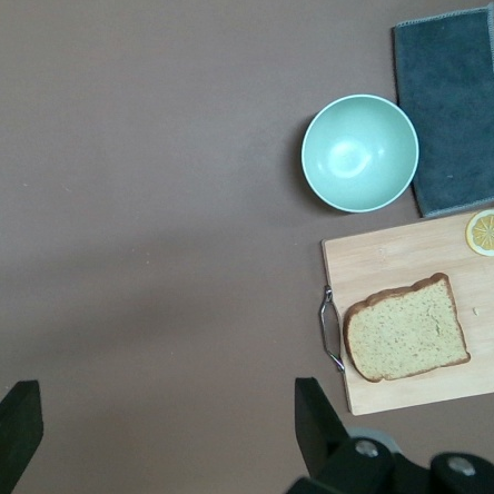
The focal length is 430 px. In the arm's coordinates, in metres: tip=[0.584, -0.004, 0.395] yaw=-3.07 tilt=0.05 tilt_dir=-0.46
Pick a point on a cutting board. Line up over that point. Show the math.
Cutting board: pixel (368, 263)
Going straight down, the gripper lands at: (200, 247)
Error right in the picture ≈ 0.212 m
Error up in the picture ≈ -0.020 m
Picture right, in the arm's axes = (cos(yaw), sin(yaw)) = (cos(-3.07), sin(-3.07)) = (-0.997, -0.072)
Picture up, in the arm's axes = (-sin(yaw), cos(yaw)) = (0.072, -0.997)
Move = error right × picture right + error up × picture up = 0.212 × (-0.997, -0.072) + (-0.020) × (0.072, -0.997) = (-0.213, 0.005) m
Goal = tip + move = (0.584, -0.004) + (-0.213, 0.005) = (0.371, 0.001) m
Length of the move = √((-0.213)² + 0.005²) = 0.213 m
Already lined up (within 0.02 m)? 0.213 ≥ 0.02, so no
